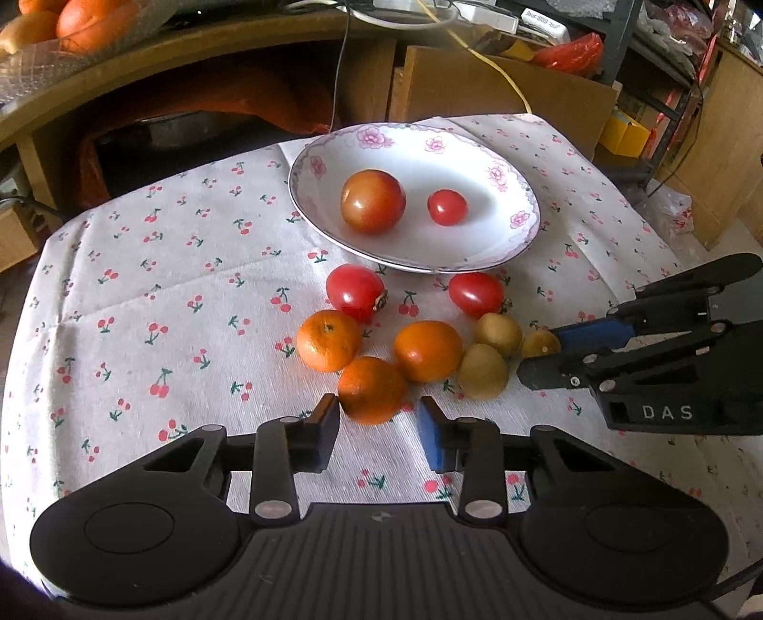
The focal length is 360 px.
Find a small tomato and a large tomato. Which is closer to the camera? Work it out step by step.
Small tomato: pixel (447, 207), depth ≈ 23.8 cm
Large tomato: pixel (372, 201), depth ≈ 21.5 cm
Compare the depths: 21.5 < 23.8
Answer: large tomato
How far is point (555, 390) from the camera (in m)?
0.195
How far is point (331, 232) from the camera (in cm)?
20.9
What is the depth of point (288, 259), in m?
0.231
